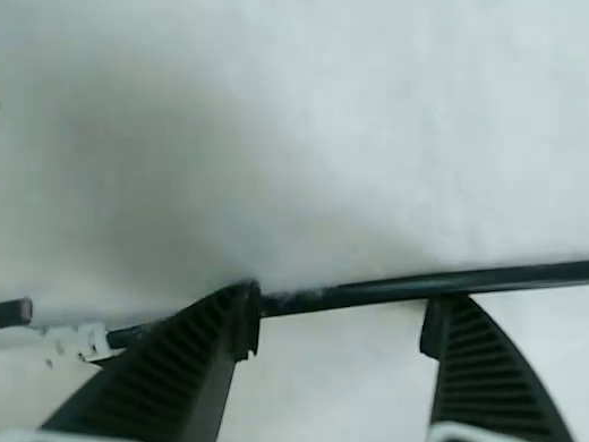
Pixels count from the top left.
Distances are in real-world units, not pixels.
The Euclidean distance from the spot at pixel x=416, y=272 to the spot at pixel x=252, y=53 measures 6.4 centimeters.
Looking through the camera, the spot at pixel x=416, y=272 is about 12.1 centimeters away.
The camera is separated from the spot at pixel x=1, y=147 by 9.6 centimeters.
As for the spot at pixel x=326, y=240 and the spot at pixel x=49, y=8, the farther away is the spot at pixel x=326, y=240.
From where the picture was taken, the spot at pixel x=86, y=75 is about 8.6 centimeters away.
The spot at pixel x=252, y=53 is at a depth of 8.4 centimeters.
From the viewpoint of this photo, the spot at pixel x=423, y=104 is 9.1 centimeters away.
